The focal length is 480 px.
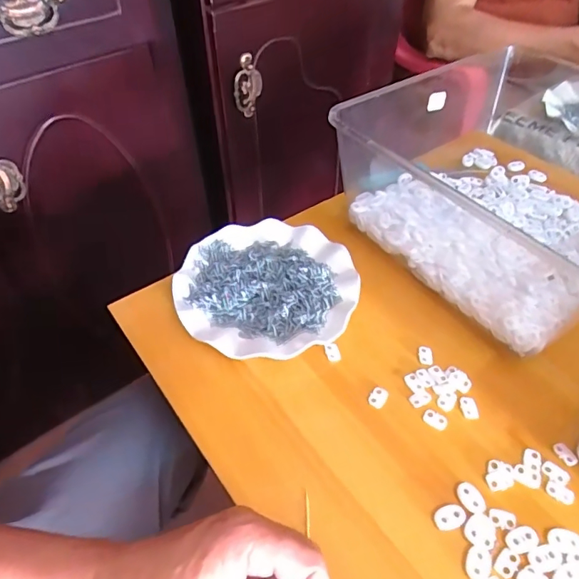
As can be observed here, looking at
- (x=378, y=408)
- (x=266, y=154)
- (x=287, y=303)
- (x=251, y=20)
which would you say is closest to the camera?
(x=378, y=408)

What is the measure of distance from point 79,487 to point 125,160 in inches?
17.86

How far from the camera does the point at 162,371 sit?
44.7cm

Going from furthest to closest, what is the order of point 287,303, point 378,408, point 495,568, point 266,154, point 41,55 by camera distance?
point 266,154 > point 41,55 > point 287,303 > point 378,408 > point 495,568

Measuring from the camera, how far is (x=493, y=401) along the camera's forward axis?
1.375 ft

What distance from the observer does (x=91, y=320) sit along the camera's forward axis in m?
0.770

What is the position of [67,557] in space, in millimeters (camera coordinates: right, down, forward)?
(-126, 151, 273)

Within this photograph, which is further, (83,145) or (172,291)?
(83,145)

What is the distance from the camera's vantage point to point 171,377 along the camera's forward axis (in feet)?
1.445

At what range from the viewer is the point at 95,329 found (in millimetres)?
779

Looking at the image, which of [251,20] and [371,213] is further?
[251,20]

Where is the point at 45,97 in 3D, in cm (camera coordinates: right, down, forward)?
(-29.4, -23.2, 58.4)

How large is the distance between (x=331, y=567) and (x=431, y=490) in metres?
0.093

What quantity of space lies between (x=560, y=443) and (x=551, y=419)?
22 millimetres

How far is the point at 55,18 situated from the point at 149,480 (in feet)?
1.650

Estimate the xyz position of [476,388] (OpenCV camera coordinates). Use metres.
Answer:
(0.165, 0.087, 0.427)

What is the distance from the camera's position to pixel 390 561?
340mm

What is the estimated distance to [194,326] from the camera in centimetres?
45.3

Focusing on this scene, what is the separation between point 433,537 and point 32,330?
2.081 ft

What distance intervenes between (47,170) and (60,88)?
14.4 cm

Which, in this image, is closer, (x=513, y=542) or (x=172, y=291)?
(x=513, y=542)

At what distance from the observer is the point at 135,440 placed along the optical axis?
51.1 cm

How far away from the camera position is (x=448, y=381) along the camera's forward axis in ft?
1.414
